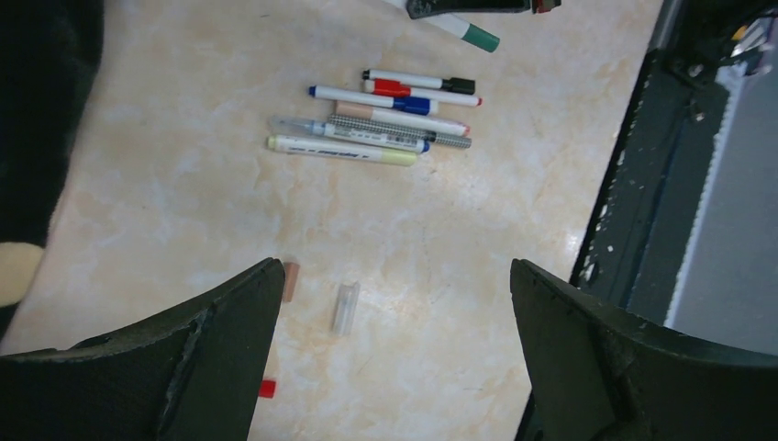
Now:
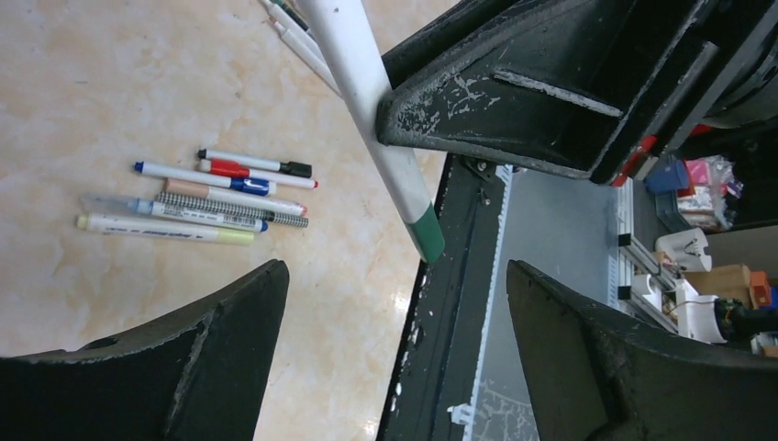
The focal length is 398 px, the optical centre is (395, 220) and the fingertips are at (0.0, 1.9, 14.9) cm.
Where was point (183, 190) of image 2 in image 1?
[351, 112]
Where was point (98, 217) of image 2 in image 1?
[282, 138]
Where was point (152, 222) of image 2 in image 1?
[325, 142]
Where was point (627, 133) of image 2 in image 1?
out of view
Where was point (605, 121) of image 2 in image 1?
out of view
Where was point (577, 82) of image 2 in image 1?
out of view
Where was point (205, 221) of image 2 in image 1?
[370, 142]
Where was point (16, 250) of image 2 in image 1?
[229, 166]
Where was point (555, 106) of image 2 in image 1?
out of view
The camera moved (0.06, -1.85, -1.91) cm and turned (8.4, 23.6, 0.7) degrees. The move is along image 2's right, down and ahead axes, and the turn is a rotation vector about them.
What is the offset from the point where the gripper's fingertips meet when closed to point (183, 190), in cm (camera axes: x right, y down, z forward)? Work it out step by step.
Same point in image 1: (351, 112)
Lens distortion: small
Without the rotation = (351, 112) rotated by (-8.4, -23.6, -0.7) degrees = (169, 164)
Disparity in y = 164 - 190 = -26 px
Pixels from centre = 164 - 220 = -56 px
Depth = (focal length * move down - pixels from centre * move ahead) / disparity = (398 * (-1.85) - (-56) * (-1.91)) / (-26) = (-736.3 - 106.96) / (-26) = -843.26 / (-26) = 32.4 cm
Right of the camera = (x - centre x) * depth / focal length = (183 - 395) * 32.4 / 398 = -17.3 cm
Down from the camera = (y - centre y) * depth / focal length = (190 - 220) * 32.4 / 398 = -2.4 cm
Offset = (right, down, depth) - fingertips = (-17.3, -2.4, 32.4) - (0.0, 1.9, 14.9) = (-17.3, -4.3, 17.5) cm
Is that point where the fingertips would close? no
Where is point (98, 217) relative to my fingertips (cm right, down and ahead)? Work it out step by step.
Same point in image 1: (282, 138)
Lens distortion: small
Without the rotation = (282, 138) rotated by (-8.4, -23.6, -0.7) degrees = (72, 189)
Disparity in y = 189 - 217 = -28 px
Pixels from centre = 189 - 220 = -31 px
Depth = (focal length * move down - pixels from centre * move ahead) / disparity = (398 * (-1.85) - (-31) * (-1.91)) / (-28) = (-736.3 - 59.21) / (-28) = -795.51 / (-28) = 28.4 cm
Right of the camera ~ -21.5 cm
Down from the camera ~ -0.2 cm
Offset = (right, down, depth) - fingertips = (-21.5, -0.2, 28.4) - (0.0, 1.9, 14.9) = (-21.5, -2.1, 13.5) cm
Is that point where the fingertips would close? no
